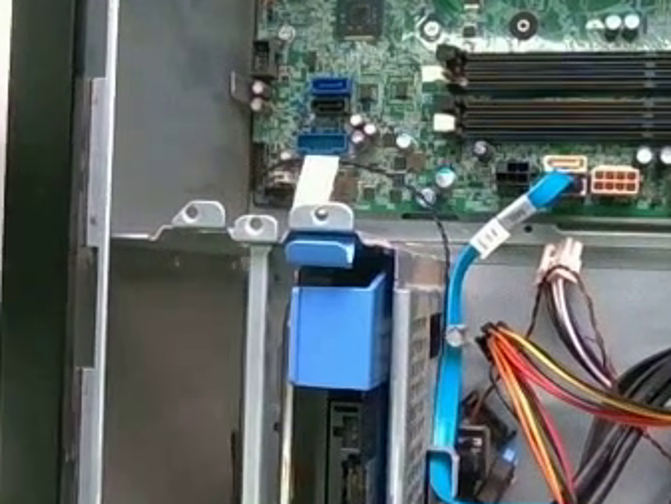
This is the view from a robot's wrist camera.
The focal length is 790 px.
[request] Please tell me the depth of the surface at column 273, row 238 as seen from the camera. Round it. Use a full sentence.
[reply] Looking through the camera, the surface at column 273, row 238 is about 21 centimeters away.
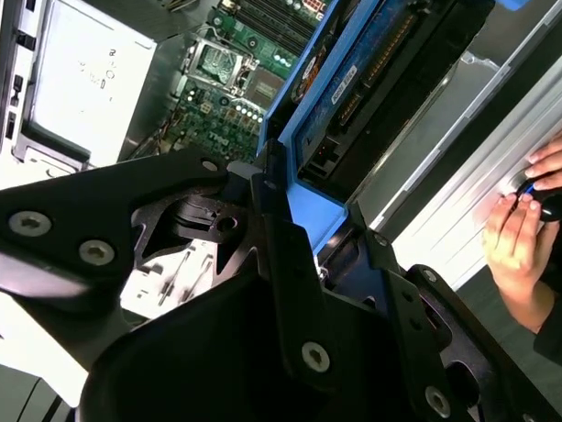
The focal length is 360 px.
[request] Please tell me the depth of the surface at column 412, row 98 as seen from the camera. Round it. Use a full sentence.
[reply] Looking through the camera, the surface at column 412, row 98 is about 12 centimeters away.
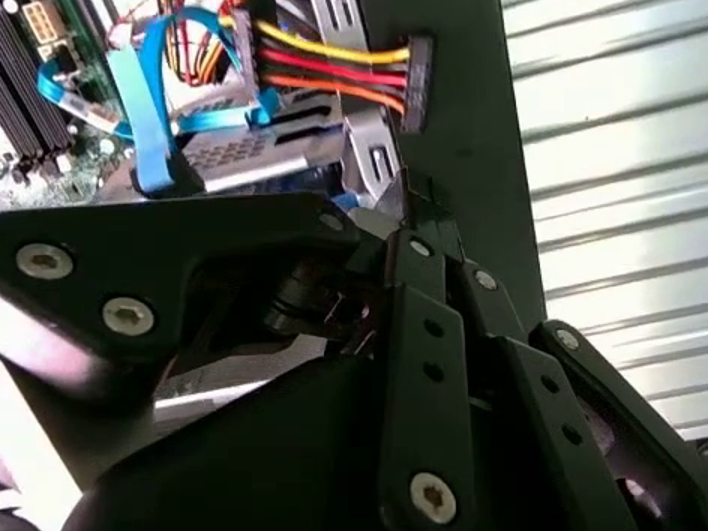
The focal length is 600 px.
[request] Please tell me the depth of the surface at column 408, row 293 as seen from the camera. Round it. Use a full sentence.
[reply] Looking through the camera, the surface at column 408, row 293 is about 10 centimeters away.
